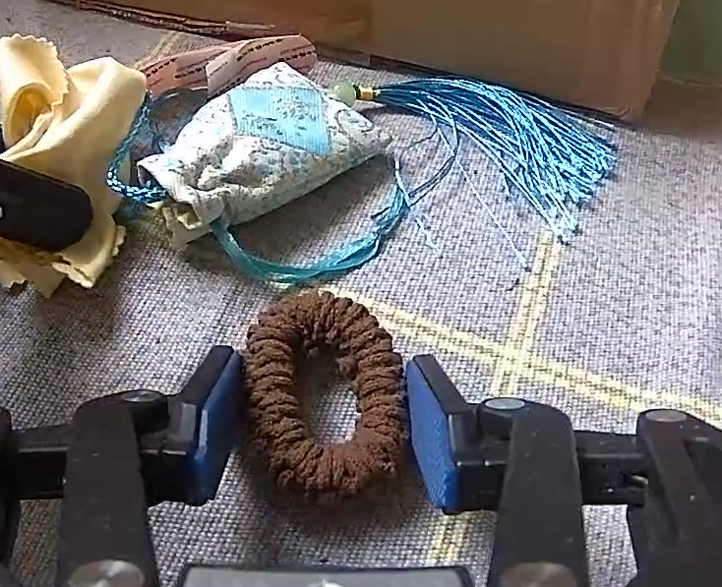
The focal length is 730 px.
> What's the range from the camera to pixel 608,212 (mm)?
219 millimetres
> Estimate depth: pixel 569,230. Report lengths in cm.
21.3 centimetres
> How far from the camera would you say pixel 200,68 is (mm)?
229 millimetres
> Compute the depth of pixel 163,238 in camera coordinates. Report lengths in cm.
20.0 centimetres
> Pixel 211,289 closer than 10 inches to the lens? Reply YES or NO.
YES
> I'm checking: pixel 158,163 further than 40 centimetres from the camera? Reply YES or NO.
NO
